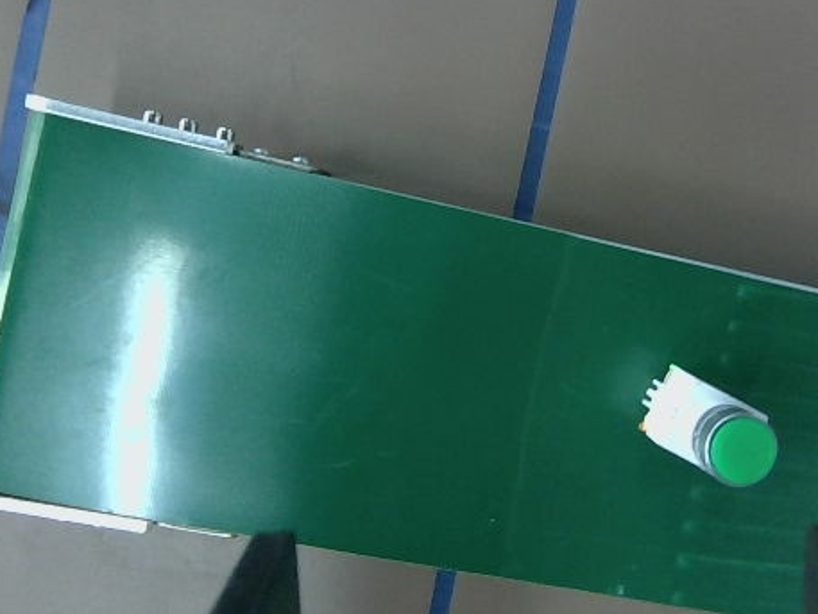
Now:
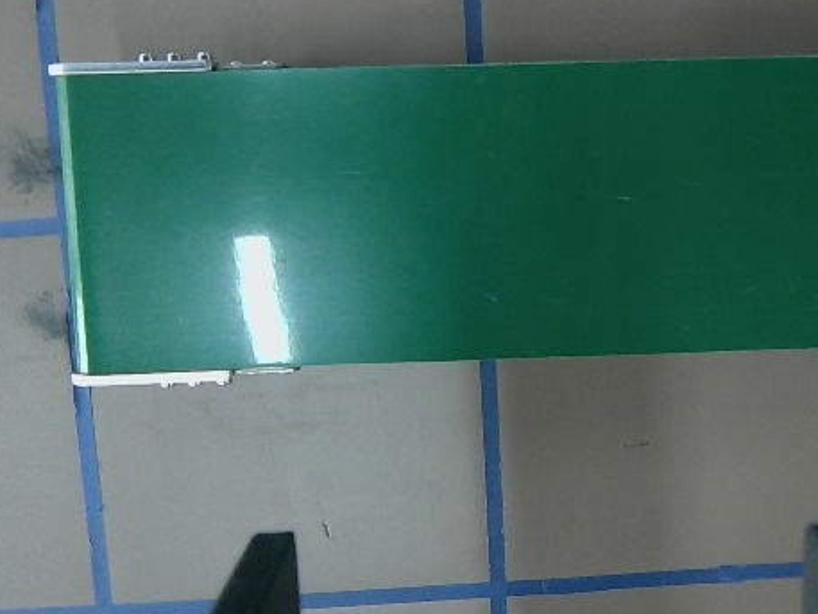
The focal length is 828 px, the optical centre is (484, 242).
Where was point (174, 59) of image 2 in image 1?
[187, 130]
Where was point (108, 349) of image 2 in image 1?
[0, 463]
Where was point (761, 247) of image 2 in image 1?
[805, 511]
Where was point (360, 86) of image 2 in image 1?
[404, 219]
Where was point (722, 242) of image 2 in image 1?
[764, 495]
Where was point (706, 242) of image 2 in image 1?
[747, 491]
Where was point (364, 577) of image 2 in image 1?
out of view
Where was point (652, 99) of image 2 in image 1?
[728, 316]
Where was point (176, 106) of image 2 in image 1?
[175, 185]
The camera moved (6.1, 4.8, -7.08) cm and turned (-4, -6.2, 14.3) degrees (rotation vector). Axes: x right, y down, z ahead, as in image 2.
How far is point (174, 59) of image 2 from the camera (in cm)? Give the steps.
In image 1: (187, 130)
Lens distortion: small
Without the rotation = (187, 130) rotated by (4, 6.2, -14.3) degrees = (257, 140)
Shift in x = 257 - 174 = 83 px
Pixels from centre = 257 - 484 = -227 px
Depth = (focal length · move right - pixels from centre · move ahead) / shift = (828 · 6.1 - (-227) · (-7.08)) / 83 = (5050.8 - 1607.16) / 83 = 3443.64 / 83 = 41.5 cm
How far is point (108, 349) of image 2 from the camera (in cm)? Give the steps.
In image 1: (0, 463)
Lens distortion: small
Without the rotation = (0, 463) rotated by (4, 6.2, -14.3) degrees = (177, 487)
Shift in y = 487 - 349 = 138 px
Pixels from centre = 487 - 242 = 245 px
Depth = (focal length · move down - pixels from centre · move ahead) / shift = (828 · 4.8 - 245 · (-7.08)) / 138 = (3974.4 - (-1734.6)) / 138 = 5709 / 138 = 41.4 cm
